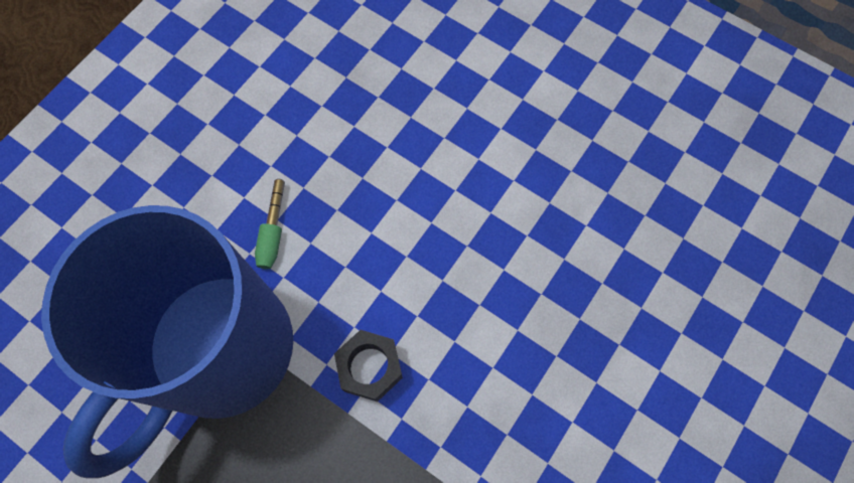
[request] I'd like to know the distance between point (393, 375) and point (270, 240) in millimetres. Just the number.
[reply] 103
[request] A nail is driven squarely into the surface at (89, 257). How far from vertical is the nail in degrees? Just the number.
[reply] 90
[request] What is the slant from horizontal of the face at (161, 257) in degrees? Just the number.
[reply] 90
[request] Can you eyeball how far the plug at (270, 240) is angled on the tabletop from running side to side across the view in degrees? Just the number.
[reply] 84
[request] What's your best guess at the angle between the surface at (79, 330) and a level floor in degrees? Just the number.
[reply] 90
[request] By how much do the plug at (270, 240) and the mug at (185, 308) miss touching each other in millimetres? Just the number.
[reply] 7
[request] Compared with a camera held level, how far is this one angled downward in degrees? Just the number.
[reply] 71
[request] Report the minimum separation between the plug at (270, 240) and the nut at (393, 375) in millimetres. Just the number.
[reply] 63
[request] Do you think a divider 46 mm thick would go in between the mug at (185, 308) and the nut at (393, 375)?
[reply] Nope.
